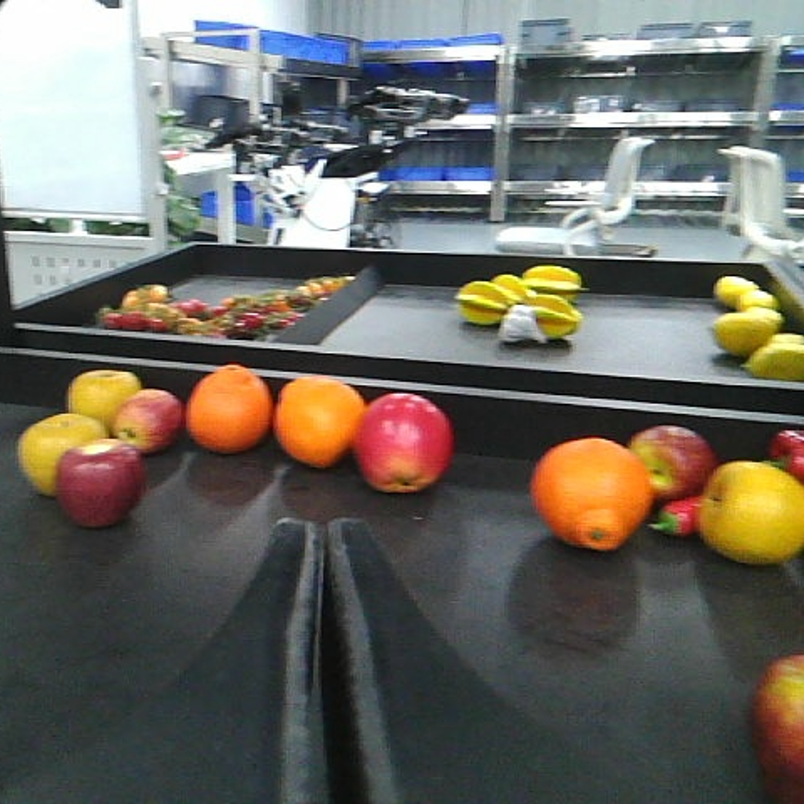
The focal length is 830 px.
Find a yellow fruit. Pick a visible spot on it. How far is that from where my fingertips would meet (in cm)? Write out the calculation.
Where the fingertips would meet: pixel (323, 584), depth ≈ 12.0 cm
Yellow fruit: pixel (756, 511), depth ≈ 64.9 cm
Forward = object depth - fingertip depth = 64.9 - 12.0 = 52.9 cm
Right of the fingertips ≈ 33.6 cm
Down from the fingertips ≈ 7.4 cm
Straight-line distance = sqrt(forward^2 + right^2 + down^2) = sqrt(52.9^2 + 33.6^2 + 7.4^2) = 63.1 cm
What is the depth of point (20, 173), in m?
1.811
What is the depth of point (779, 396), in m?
0.882
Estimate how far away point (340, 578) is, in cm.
9.7
